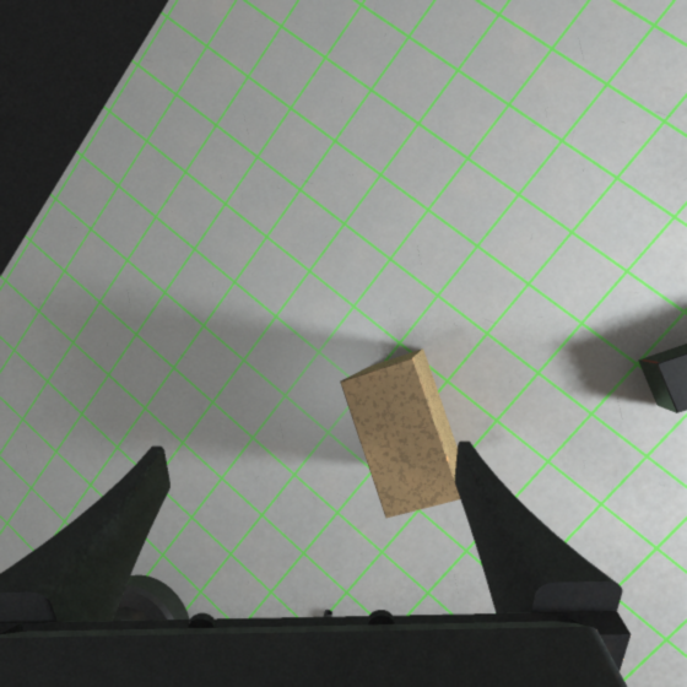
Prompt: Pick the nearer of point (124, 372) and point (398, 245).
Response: point (398, 245)

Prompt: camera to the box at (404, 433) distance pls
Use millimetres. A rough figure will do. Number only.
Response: 260

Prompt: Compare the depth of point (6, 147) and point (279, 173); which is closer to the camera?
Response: point (279, 173)

